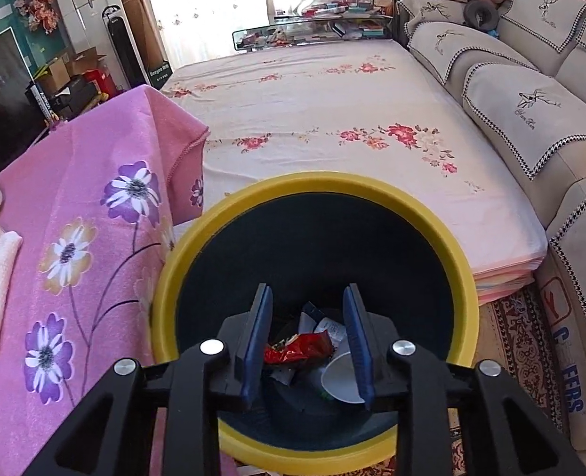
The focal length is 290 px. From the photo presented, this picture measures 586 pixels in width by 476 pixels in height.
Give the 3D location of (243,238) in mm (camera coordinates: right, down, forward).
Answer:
(-45, 0, 264)

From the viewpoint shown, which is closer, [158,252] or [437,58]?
[158,252]

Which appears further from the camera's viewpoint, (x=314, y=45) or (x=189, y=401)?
(x=314, y=45)

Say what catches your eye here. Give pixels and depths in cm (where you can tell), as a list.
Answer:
- white cup [341,377]: 26.6 cm
- yellow-rimmed bin [314,190]: 25.2 cm
- floral mattress [333,111]: 117.1 cm
- red wrapper [296,350]

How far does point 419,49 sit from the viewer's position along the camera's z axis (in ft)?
4.390

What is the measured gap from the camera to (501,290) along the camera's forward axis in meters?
0.732

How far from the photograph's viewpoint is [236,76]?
62.86 inches

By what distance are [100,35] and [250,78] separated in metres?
1.383

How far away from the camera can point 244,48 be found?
6.425 ft

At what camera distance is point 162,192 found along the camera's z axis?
25.6 cm

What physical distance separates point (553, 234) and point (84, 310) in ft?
3.250

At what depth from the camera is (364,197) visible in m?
0.240

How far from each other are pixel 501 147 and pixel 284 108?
3.117 ft

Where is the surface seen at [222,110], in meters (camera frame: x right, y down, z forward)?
(-0.356, -0.627, 1.317)

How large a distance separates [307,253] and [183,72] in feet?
7.391

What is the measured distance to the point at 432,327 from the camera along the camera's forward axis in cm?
19.9

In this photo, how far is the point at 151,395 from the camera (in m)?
0.065

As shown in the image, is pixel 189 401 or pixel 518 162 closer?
pixel 189 401
